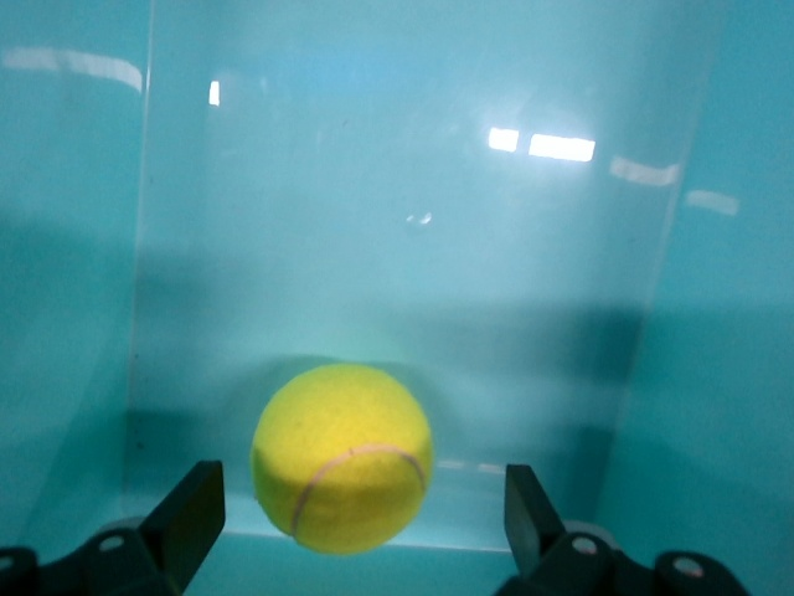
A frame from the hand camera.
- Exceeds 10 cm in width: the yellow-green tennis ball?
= No
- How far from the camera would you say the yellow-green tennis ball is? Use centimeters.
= 15.5
